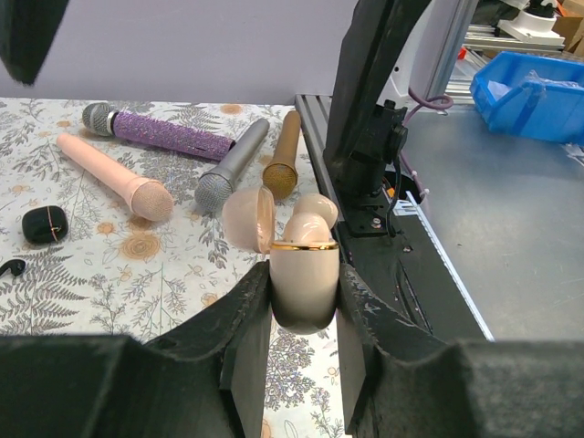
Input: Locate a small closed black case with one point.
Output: 45,224
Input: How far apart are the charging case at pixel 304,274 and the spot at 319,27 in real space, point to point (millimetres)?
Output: 721
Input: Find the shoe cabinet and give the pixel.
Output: not found
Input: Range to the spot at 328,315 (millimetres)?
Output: 123
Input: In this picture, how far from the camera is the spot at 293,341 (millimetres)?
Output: 393
